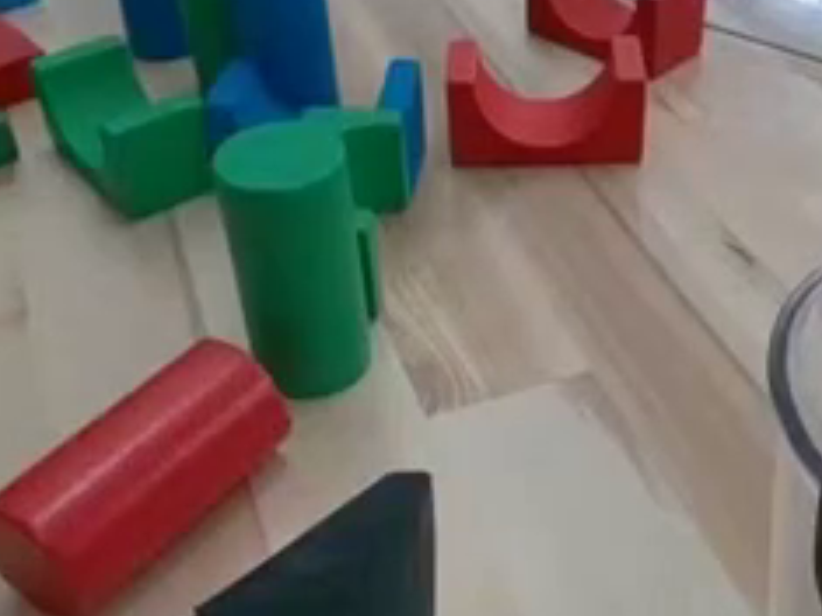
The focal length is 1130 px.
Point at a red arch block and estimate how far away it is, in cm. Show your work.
Pixel: (582, 127)
Opposite edges: (448, 103), (644, 99)
Apparent size = √((644 − 448)² + (103 − 99)²) = 196 px
Actual size ≈ 6.0 cm
Depth = focal length × actual size / apparent size = 1130 × 6.0 / 196 = 34.6 cm
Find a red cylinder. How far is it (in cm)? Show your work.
Pixel: (78, 526)
Opposite edges: (10, 582), (267, 376)
Apparent size = √((267 − 10)² + (582 − 376)²) = 329 px
Actual size ≈ 6.5 cm
Depth = focal length × actual size / apparent size = 1130 × 6.5 / 329 = 22.3 cm
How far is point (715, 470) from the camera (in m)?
0.26
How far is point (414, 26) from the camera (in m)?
0.43
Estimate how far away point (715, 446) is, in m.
0.27
